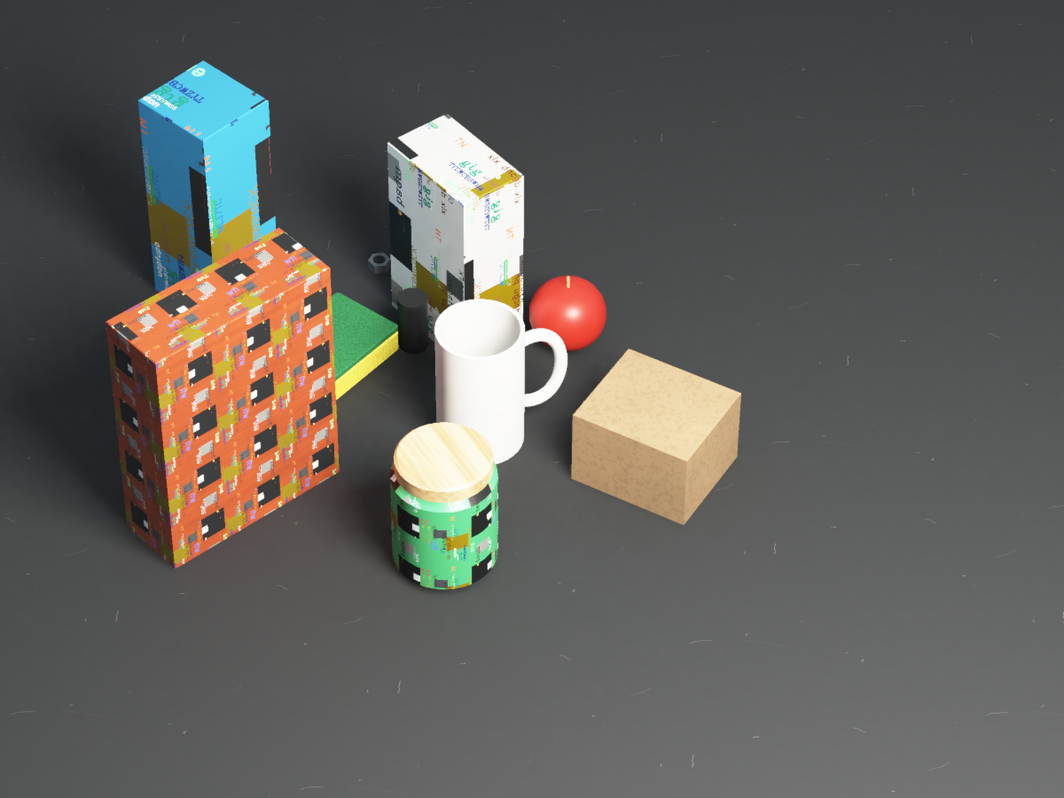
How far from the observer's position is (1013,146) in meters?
2.945

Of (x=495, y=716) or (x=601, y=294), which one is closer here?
(x=495, y=716)

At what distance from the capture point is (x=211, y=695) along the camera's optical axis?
8.142 ft

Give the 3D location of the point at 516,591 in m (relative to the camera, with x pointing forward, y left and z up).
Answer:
(2.559, 0.012, -0.144)

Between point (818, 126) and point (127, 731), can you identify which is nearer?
point (127, 731)

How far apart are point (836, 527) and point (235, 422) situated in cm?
46.6

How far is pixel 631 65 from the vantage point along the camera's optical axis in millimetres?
3025

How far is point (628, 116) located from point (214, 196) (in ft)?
1.488

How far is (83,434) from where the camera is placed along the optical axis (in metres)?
2.678

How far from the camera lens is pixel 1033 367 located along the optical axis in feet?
8.995

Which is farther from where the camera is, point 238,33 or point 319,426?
point 238,33

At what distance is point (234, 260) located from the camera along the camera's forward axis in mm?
2510

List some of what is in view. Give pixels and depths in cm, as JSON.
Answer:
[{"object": "jar", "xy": [444, 506], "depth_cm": 249.6}]

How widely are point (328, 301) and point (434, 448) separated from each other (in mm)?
134

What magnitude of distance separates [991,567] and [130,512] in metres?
0.651

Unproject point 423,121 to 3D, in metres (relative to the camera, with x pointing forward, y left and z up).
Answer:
(2.966, 0.094, 0.241)

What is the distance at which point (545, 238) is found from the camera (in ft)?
9.362

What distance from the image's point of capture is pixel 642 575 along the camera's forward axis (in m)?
2.571
